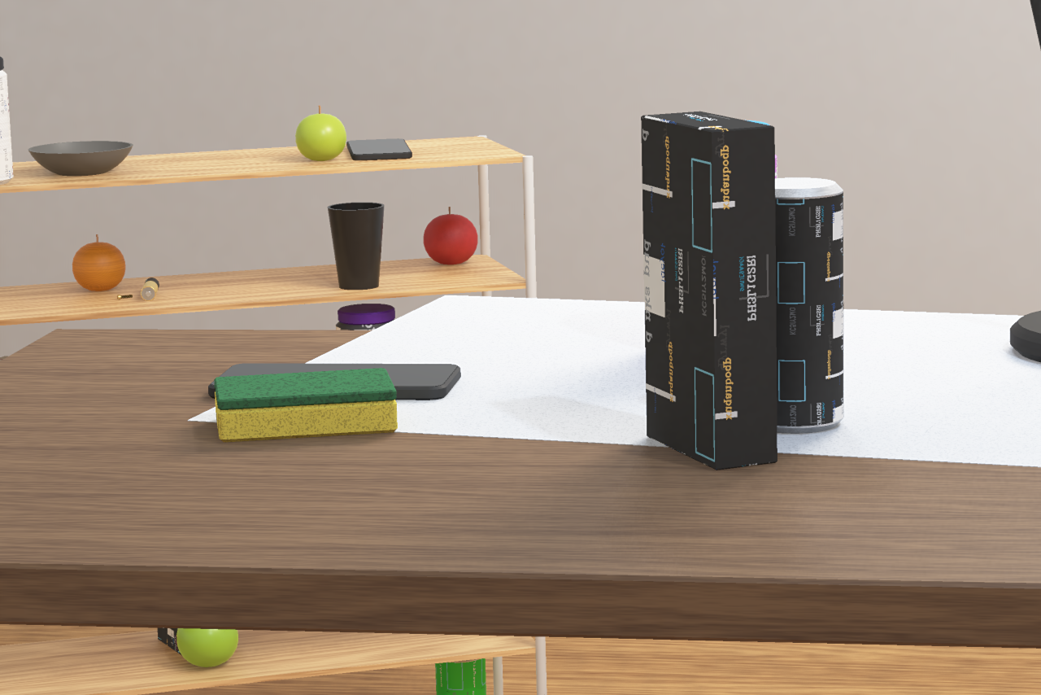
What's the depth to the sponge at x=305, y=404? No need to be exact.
~1.4 m

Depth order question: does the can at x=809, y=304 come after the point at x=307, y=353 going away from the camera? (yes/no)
No

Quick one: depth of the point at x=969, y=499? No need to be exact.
~1.3 m

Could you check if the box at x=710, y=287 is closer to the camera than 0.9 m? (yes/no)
No

